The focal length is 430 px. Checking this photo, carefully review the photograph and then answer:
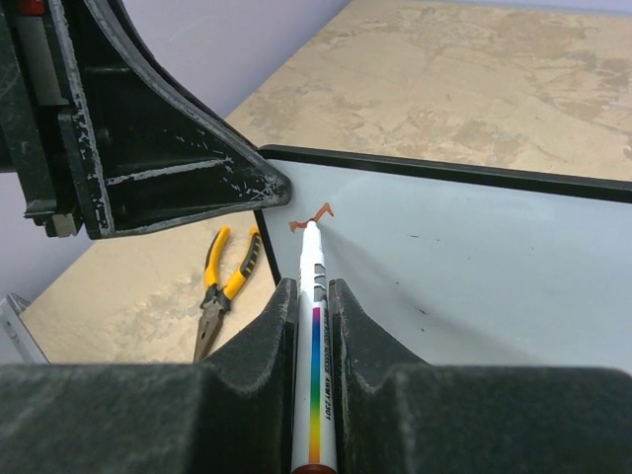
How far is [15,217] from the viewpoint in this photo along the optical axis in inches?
19.87

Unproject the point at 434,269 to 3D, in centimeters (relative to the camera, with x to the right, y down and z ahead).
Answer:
(5.3, 1.4, 18.9)

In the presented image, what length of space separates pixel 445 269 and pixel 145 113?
0.14 metres

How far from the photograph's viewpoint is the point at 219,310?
417 millimetres

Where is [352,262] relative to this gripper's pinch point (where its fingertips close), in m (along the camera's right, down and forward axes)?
(0.019, -0.016, 0.065)

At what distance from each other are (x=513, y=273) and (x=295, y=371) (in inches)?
4.21

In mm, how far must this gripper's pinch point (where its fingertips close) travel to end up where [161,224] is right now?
77

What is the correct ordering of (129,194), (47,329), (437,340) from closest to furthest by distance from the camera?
1. (129,194)
2. (437,340)
3. (47,329)

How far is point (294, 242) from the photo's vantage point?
0.22 meters

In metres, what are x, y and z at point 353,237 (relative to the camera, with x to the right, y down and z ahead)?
(0.018, 0.000, 0.202)

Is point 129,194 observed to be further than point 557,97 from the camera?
No

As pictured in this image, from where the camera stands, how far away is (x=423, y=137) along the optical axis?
48.2cm

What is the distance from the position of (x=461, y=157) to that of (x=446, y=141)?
0.03m

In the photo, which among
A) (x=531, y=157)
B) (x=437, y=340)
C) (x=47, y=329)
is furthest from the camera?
(x=47, y=329)

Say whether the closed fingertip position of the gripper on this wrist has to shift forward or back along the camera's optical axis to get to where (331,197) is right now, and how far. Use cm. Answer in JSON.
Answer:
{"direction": "forward", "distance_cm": 4.6}

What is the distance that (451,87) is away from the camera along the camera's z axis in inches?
20.33

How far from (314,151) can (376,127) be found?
34.8 cm

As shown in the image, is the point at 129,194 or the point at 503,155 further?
the point at 503,155

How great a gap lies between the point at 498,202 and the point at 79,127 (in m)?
0.15

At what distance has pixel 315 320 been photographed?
0.415 ft

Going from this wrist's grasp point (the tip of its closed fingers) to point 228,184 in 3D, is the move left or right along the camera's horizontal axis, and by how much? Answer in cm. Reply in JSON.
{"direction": "left", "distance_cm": 3.7}

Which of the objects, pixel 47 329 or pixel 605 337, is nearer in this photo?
pixel 605 337

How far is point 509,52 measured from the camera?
522mm

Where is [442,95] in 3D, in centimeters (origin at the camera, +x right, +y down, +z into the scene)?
(15.2, -17.0, 51.3)

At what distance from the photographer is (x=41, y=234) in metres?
0.53

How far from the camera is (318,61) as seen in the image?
2.105ft

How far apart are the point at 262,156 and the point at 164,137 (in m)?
0.05
